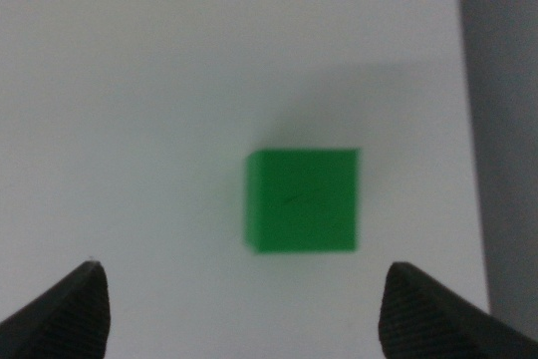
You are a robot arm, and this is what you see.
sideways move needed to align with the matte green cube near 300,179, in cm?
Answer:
right 3.2
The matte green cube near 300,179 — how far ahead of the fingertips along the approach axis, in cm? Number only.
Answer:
10.1
